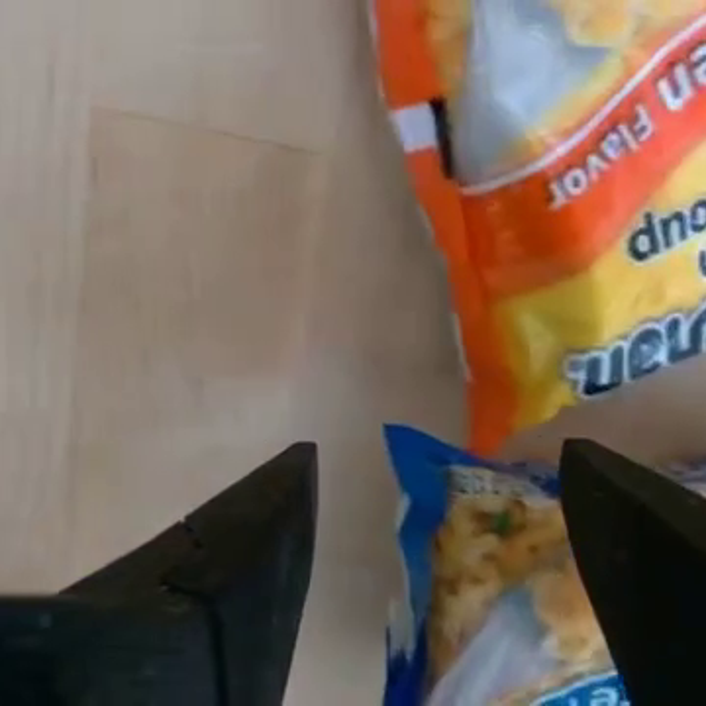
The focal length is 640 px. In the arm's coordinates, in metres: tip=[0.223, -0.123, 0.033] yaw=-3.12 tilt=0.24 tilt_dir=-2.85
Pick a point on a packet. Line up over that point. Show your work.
Packet: pixel (683, 155)
Going straight down, the gripper lands at: (413, 432)
Error right in the picture: about 0.049 m
Error up in the picture: about 0.052 m
Picture right, in the arm's axes = (cos(yaw), sin(yaw)) = (cos(-3.12), sin(-3.12)) = (-1.000, -0.022)
Picture up, in the arm's axes = (-sin(yaw), cos(yaw)) = (0.022, -1.000)
Move = error right * picture right + error up * picture up = 0.049 * (-1.000, -0.022) + 0.052 * (0.022, -1.000) = (-0.048, -0.053) m
Goal = tip + move = (0.223, -0.123) + (-0.048, -0.053) = (0.175, -0.176) m
Length of the move = sqrt((-0.048)^2 + (-0.053)^2) = 0.072 m
Lined up before the move (within 0.02 m)? 0.072 >= 0.02, so no
